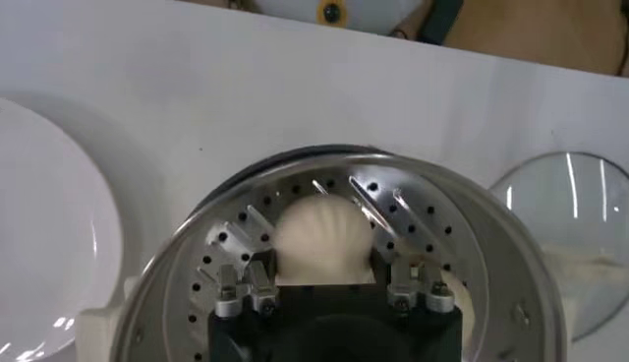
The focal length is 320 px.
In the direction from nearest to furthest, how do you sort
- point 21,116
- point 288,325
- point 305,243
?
point 288,325 < point 305,243 < point 21,116

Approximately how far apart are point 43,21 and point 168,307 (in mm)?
337

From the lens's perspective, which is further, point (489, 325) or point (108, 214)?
point (108, 214)

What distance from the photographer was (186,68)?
14.51 inches

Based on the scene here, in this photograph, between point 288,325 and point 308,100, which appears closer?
point 288,325

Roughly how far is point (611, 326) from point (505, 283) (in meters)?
0.397

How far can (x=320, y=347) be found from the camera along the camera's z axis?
12.4 cm

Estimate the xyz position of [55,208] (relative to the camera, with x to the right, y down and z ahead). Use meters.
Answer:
(-0.304, 0.025, 0.373)

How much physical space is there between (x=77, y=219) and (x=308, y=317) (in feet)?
1.184

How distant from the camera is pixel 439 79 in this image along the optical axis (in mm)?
400

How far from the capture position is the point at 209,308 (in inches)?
10.48

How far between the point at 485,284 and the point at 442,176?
149 millimetres

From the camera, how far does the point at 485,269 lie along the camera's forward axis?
28.1 cm

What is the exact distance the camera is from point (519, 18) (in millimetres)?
988

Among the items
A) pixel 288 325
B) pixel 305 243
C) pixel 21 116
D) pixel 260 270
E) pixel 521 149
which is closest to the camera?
pixel 288 325

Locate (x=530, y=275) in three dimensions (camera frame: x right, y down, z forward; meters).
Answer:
(0.149, 0.062, 0.224)

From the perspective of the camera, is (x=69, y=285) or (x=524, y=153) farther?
(x=524, y=153)

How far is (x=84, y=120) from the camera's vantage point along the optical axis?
1.201 feet

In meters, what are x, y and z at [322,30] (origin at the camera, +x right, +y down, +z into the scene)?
(0.007, -0.182, 0.377)

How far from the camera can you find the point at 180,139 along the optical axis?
381 millimetres

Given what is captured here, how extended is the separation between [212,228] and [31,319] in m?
0.320

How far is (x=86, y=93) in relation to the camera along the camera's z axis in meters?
0.362

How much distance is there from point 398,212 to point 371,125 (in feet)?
0.546
